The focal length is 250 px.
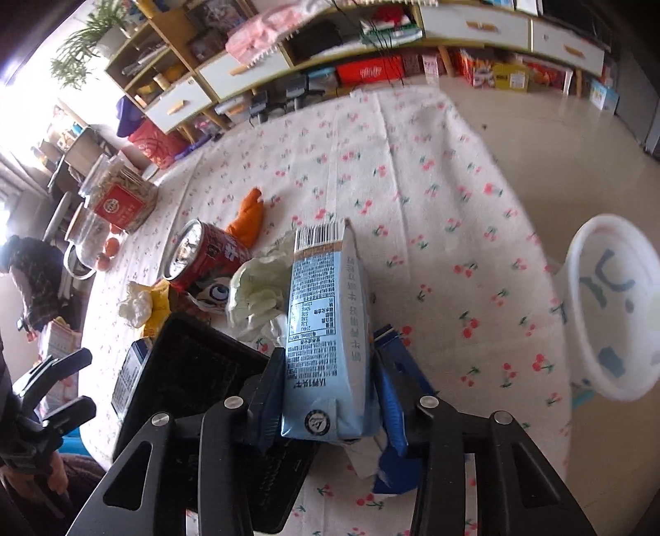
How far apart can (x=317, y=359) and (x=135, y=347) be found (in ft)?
0.455

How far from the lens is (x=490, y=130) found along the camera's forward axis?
0.558 metres

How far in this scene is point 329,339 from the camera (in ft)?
0.348

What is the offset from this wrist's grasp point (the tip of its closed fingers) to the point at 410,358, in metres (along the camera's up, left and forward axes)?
(-0.003, -0.044, 0.008)

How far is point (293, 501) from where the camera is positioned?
11.8 centimetres

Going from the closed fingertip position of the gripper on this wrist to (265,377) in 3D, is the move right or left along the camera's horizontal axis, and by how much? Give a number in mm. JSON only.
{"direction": "left", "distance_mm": 27}

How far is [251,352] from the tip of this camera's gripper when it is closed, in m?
0.047

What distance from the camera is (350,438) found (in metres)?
0.088

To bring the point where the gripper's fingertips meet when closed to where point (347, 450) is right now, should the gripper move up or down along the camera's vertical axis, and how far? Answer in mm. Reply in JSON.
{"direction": "down", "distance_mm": 71}

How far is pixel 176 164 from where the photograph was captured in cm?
112.1

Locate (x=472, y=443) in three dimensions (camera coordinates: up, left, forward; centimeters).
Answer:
(-4.9, -4.5, 6.1)

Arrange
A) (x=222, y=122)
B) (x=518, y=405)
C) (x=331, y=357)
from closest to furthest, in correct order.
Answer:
(x=331, y=357) → (x=518, y=405) → (x=222, y=122)

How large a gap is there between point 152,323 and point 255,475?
0.144m

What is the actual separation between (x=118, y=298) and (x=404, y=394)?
17.18 inches

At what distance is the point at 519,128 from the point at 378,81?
1.991 ft

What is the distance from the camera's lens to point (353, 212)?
0.210m

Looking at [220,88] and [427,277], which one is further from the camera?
[220,88]

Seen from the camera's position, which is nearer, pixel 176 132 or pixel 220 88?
pixel 220 88

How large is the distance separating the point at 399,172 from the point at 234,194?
0.192 metres

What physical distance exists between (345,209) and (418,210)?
0.064 meters

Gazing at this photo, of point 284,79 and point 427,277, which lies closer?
point 427,277

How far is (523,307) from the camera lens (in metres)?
0.143

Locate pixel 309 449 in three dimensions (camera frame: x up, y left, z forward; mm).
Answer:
(-96, 14, 132)

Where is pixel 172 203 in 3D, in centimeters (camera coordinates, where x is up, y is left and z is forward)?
(13.6, 25.0, 32.6)

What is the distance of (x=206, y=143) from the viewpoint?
1071 mm

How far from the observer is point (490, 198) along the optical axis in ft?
0.582

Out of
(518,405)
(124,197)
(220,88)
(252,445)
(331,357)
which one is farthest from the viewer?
(220,88)
